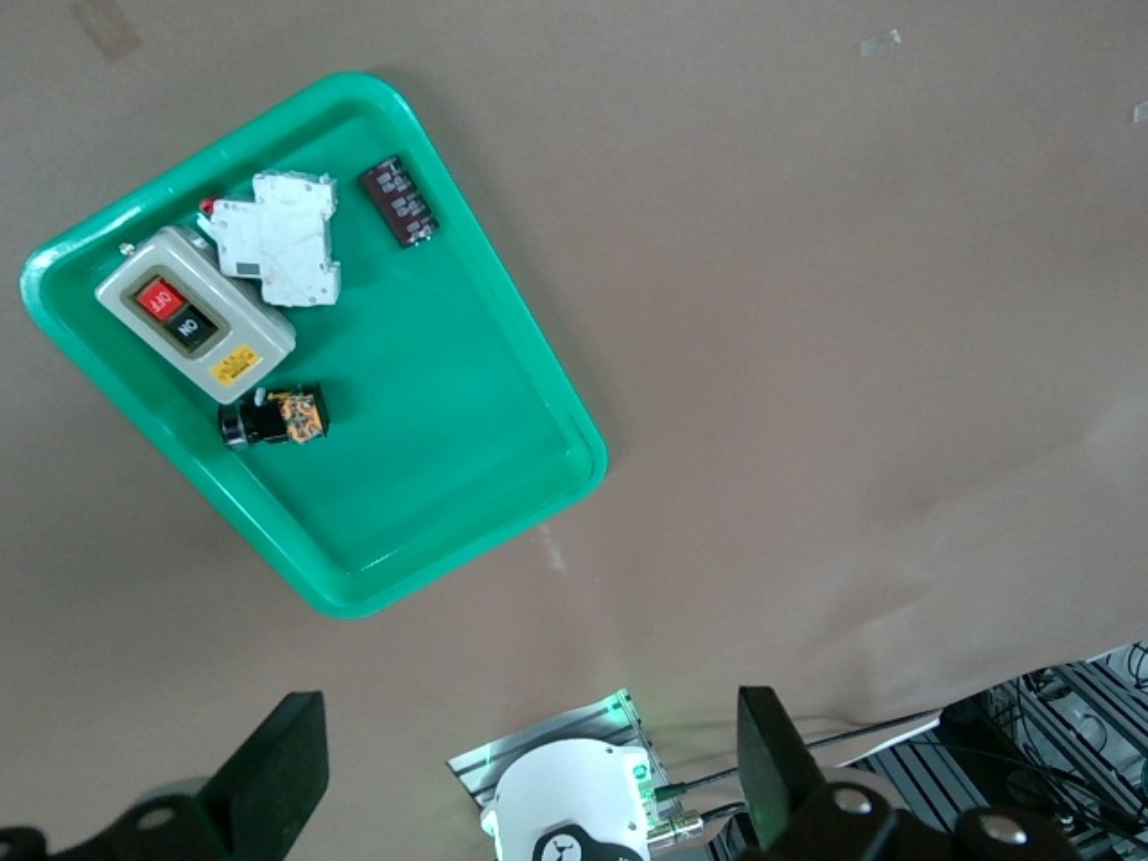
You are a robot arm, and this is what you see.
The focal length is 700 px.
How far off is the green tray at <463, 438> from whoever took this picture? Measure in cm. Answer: 53.4 cm
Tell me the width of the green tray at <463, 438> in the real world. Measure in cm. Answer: 25.8 cm
